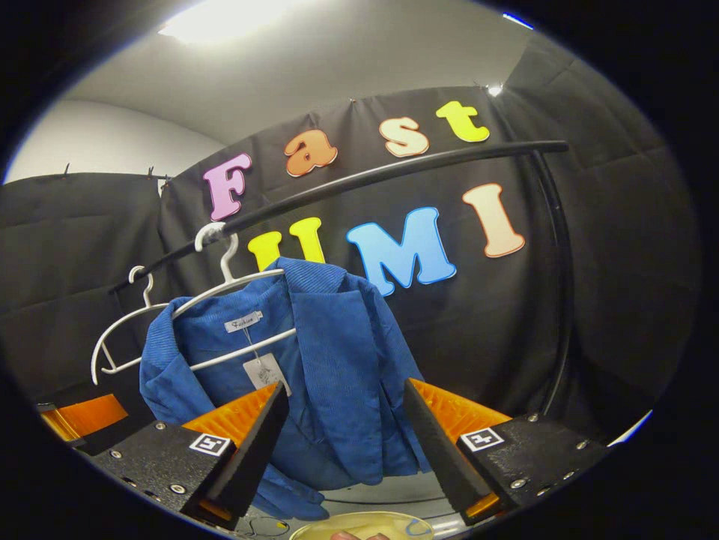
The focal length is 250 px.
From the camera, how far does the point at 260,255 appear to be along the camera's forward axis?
93.8 centimetres

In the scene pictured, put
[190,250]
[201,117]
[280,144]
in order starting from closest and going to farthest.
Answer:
[190,250]
[280,144]
[201,117]

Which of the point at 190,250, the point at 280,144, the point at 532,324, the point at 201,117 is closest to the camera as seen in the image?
the point at 190,250

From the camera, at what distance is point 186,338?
237 mm

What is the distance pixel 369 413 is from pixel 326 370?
0.104 metres

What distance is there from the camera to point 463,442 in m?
0.061

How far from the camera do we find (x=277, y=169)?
91.1cm

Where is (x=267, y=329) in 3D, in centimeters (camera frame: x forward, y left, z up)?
(29.4, 12.2, -9.0)

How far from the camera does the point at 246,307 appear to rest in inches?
11.38

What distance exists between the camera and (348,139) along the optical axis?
863mm

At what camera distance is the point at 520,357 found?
30.01 inches

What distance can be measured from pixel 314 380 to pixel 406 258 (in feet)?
2.168

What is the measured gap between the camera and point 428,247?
84.8cm

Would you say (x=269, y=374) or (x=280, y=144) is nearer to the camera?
(x=269, y=374)

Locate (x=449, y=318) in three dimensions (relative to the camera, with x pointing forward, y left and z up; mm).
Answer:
(839, -336, -201)

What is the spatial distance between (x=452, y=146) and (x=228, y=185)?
996 millimetres

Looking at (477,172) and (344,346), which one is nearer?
(344,346)

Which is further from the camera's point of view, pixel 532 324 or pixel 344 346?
pixel 532 324

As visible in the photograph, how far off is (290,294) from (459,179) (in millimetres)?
822

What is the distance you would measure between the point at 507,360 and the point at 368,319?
82.6cm

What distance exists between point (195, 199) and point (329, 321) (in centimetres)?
113.1

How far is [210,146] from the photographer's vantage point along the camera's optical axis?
7.141 feet

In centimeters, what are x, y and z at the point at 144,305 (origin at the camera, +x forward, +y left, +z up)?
(89.5, 115.6, -21.1)
